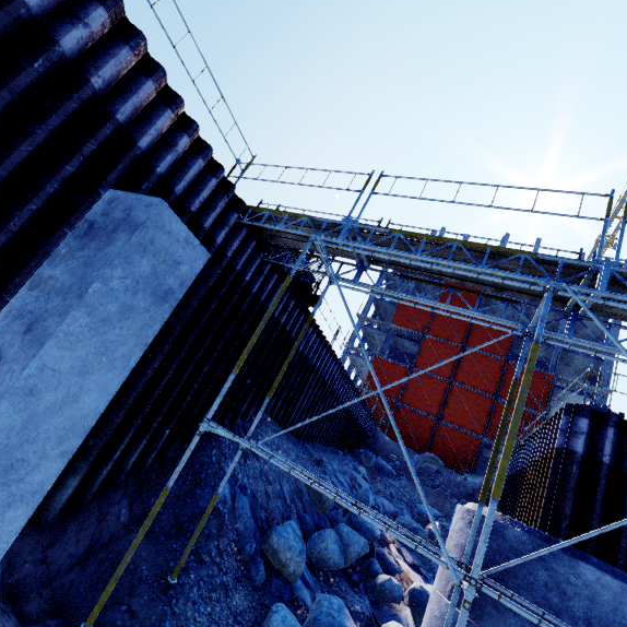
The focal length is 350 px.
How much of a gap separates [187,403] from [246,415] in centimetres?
269

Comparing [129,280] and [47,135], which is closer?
[129,280]

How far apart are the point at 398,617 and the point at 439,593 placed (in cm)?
479

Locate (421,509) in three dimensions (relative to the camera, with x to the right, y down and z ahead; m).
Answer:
(5.59, 10.23, 18.88)

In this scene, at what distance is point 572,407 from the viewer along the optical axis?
9.37m

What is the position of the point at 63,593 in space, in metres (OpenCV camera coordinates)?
(-4.03, 4.50, 5.60)

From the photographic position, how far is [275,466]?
10878 mm

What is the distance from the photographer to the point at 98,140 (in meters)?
5.02

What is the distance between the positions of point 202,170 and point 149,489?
6946 millimetres

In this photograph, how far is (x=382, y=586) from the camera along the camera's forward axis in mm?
10387

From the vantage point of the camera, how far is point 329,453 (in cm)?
1770

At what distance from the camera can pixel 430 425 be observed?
3405cm

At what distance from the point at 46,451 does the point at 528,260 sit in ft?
21.2

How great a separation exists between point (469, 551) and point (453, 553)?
1696mm

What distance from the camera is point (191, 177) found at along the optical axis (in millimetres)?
6632

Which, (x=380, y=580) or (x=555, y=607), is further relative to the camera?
(x=380, y=580)

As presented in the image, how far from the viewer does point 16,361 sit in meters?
1.85

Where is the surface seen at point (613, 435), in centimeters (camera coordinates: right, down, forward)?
(712, 288, 874)

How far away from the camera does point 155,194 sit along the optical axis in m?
6.21

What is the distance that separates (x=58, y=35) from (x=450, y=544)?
1017 cm

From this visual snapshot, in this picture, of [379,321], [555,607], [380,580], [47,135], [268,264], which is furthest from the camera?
[379,321]

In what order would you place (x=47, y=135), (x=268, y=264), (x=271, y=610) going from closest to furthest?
1. (x=47, y=135)
2. (x=271, y=610)
3. (x=268, y=264)

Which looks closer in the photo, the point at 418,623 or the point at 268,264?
the point at 268,264
